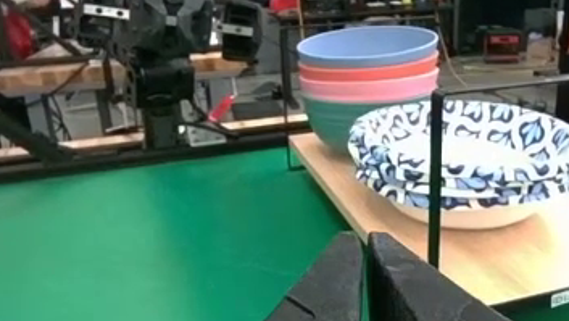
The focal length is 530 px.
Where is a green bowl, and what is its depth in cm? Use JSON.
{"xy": [331, 115], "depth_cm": 52.4}
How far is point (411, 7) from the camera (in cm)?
444.3
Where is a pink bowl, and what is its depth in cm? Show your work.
Position in the image: (387, 91)
Edges: (302, 90), (436, 83)
Size in pixels = sqrt((436 - 302)^2 + (90 - 83)^2) = 134 px
Physical size: about 13.3 cm
Distance = focal length * physical size / size in pixels = 530 * 13.3 / 134 = 52.6 cm
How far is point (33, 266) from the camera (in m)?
0.471
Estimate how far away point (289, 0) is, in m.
4.512
